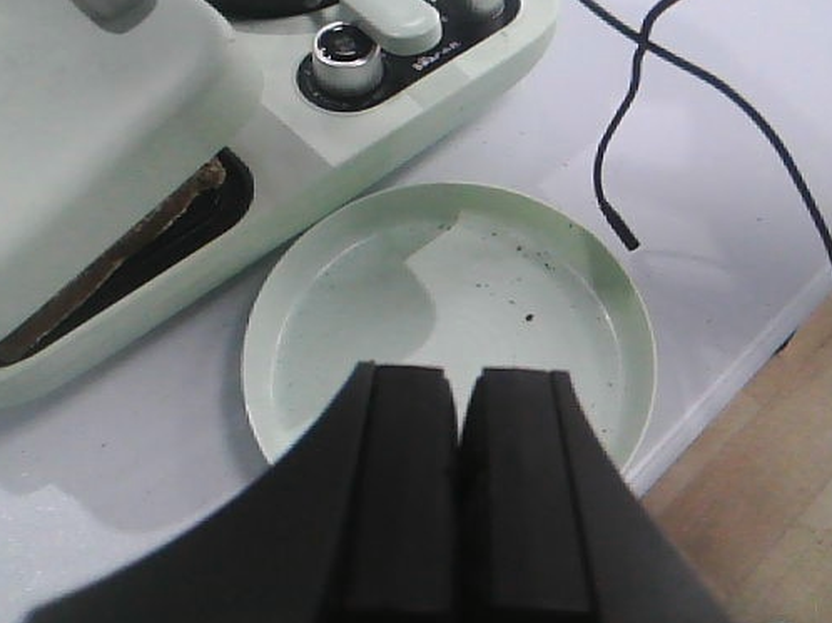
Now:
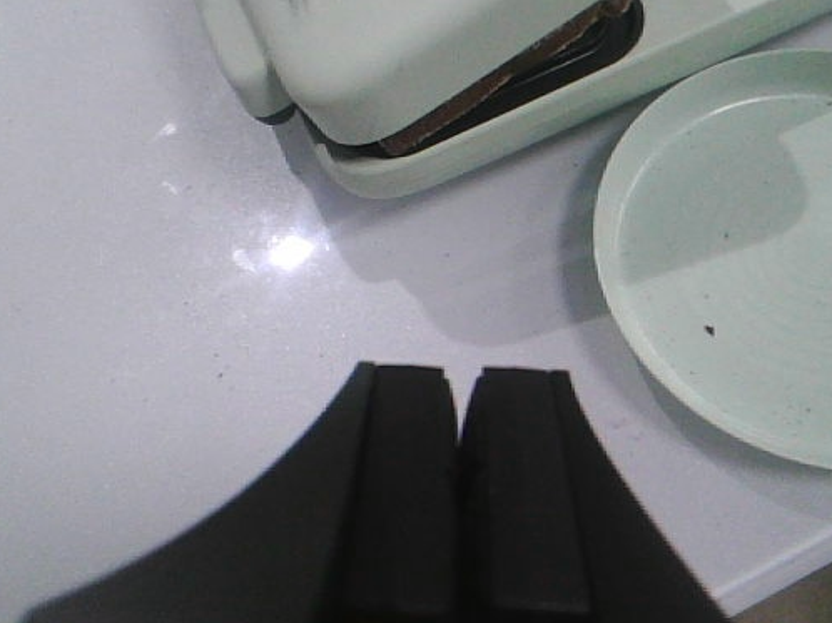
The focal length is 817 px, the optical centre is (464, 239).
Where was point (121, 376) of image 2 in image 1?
out of view
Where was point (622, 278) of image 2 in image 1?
[281, 424]
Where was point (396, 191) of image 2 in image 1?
[26, 395]
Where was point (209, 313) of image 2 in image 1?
out of view
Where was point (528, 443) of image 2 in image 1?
on the gripper
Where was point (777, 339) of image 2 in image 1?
hidden
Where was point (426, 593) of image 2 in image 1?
on the gripper
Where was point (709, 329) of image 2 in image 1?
hidden
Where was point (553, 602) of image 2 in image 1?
on the gripper
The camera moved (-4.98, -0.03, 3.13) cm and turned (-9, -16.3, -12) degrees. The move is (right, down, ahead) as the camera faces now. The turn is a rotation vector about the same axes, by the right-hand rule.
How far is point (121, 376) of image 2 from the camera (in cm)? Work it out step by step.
In image 1: out of view, so can't triangulate
Estimated depth ~ 35.4 cm
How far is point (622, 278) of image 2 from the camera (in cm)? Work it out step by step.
In image 1: (281, 424)
Lens distortion: small
Without the rotation = (281, 424) rotated by (9, 16.3, 12) degrees = (497, 274)
Disparity in x = 497 - 622 = -125 px
Pixels from centre = 497 - 464 = 33 px
Depth = (focal length * move right - pixels from centre * move ahead) / disparity = (817 * (-4.98) - 33 * 3.13) / (-125) = (-4068.66 - 103.29) / (-125) = -4171.95 / (-125) = 33.4 cm
